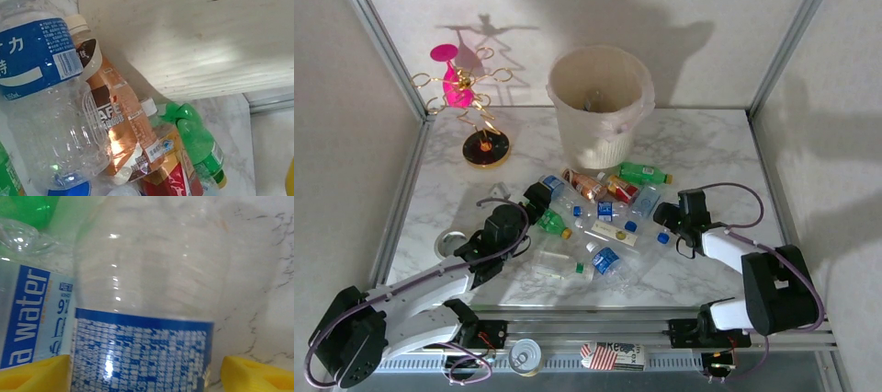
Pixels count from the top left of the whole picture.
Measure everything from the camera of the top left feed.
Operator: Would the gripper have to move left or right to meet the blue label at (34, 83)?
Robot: left
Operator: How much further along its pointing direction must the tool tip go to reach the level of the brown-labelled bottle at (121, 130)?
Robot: 14.8 centimetres
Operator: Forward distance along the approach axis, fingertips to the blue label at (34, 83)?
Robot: 10.9 centimetres
